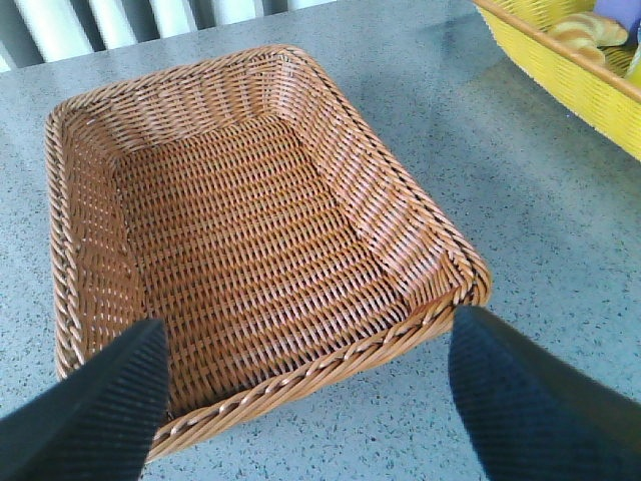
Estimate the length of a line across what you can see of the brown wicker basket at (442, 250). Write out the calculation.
Physical size ≈ 24.1 cm
Opposite edges: (56, 303), (396, 158)
Size in pixels = sqrt((396 - 56)^2 + (303 - 158)^2) = 370 px
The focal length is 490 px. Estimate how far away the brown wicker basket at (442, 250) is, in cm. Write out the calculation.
Depth = focal length * physical size / size in pixels = 490 * 24.1 / 370 = 31.9 cm
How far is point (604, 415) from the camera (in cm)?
6.8
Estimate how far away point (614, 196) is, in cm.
41.3
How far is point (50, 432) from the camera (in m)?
0.068
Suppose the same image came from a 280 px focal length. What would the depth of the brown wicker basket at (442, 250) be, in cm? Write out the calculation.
Depth = focal length * physical size / size in pixels = 280 * 24.1 / 370 = 18.2 cm
